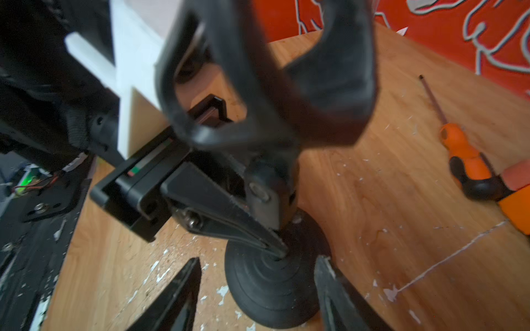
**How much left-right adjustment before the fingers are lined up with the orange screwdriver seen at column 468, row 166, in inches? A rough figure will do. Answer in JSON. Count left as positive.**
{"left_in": -9}

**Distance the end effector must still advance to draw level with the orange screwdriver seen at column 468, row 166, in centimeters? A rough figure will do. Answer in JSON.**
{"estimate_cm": 13}

